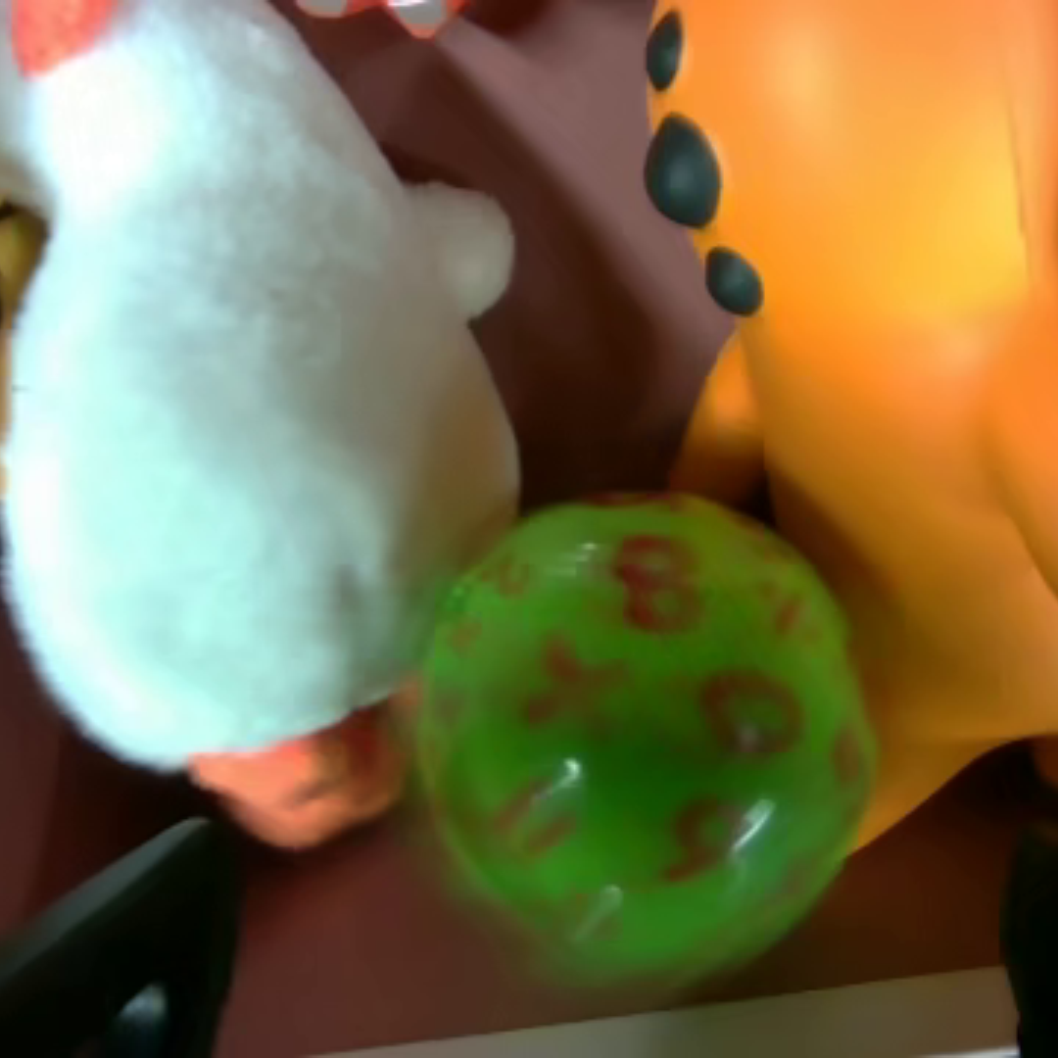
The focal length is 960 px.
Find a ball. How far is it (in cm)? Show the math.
Position in the image: (645, 750)
Opposite edges: (584, 504), (698, 972)
Size in the image = sqrt((698 - 584)^2 + (972 - 504)^2) = 482 px
True size: about 6.2 cm
Depth = focal length * true size / size in the image = 960 * 6.2 / 482 = 12.3 cm
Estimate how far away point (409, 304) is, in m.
0.137
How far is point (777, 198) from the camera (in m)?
0.114
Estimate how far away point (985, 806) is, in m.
0.155
